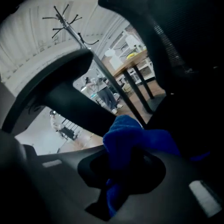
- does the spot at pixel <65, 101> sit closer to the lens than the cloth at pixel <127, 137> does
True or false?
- False
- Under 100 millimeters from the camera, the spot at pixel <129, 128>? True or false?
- True
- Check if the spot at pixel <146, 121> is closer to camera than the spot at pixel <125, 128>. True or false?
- False
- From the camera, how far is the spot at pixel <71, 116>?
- 123 millimeters
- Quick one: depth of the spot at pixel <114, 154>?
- 82 millimeters
